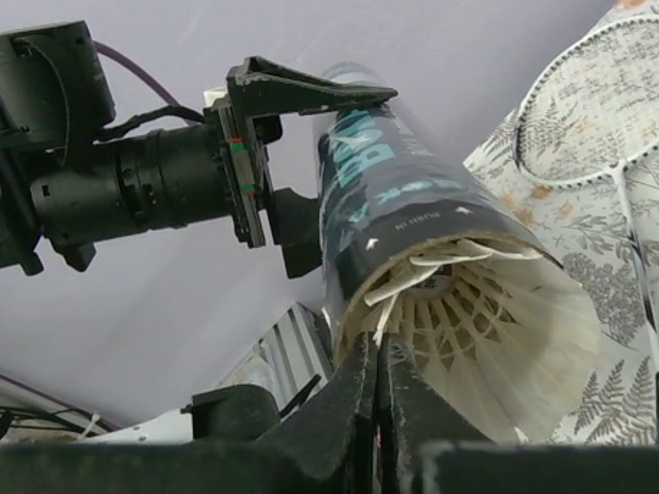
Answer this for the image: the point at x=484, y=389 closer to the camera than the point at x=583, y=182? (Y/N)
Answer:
Y
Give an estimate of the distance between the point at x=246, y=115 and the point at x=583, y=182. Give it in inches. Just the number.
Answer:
13.4
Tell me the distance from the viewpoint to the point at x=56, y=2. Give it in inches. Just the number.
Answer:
22.7
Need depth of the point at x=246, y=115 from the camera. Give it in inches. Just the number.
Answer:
11.6
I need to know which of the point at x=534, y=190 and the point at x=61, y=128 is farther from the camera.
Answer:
point at x=534, y=190
